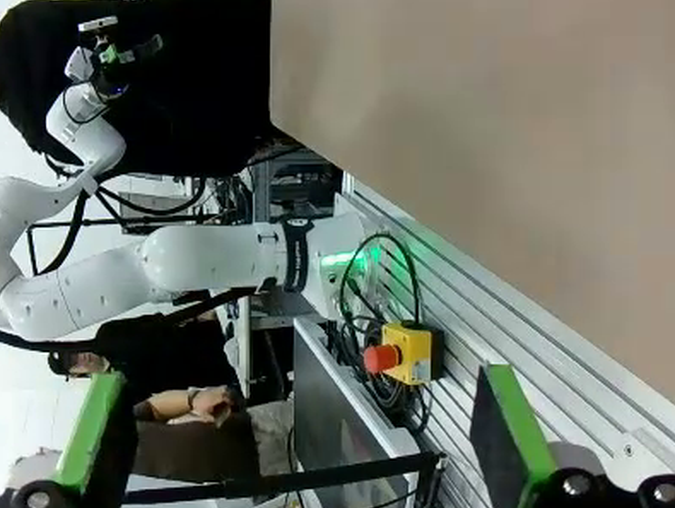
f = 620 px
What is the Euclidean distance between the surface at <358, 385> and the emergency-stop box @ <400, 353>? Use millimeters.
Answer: Around 273 millimeters, point to point.
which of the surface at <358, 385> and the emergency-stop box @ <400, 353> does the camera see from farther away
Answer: The surface at <358, 385>, I'd say.
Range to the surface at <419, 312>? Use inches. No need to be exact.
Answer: The camera is 36 inches from the surface at <419, 312>.
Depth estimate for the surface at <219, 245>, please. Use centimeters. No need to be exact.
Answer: Looks like 99 centimeters.
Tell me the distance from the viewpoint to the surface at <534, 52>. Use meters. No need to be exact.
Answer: It's roughly 0.40 meters from the lens.
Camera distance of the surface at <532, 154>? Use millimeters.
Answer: 418 millimeters.
